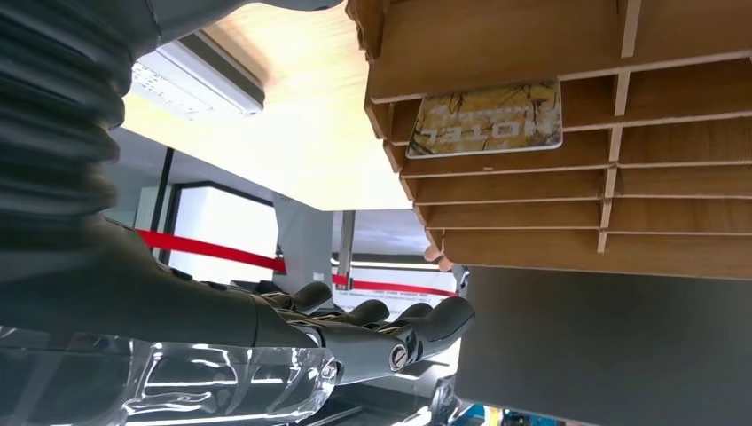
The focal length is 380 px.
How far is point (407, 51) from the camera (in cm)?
16.9
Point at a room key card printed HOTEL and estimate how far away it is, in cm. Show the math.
Pixel: (489, 120)
Edge pixels: (414, 124), (561, 114)
Size in pixels = sqrt((561 - 414)^2 + (124 - 114)^2) = 147 px
Actual size ≈ 5.3 cm
Distance from the camera = focal length * actual size / size in pixels = 380 * 5.3 / 147 = 13.7 cm
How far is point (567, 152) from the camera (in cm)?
17.4
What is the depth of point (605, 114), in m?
0.15
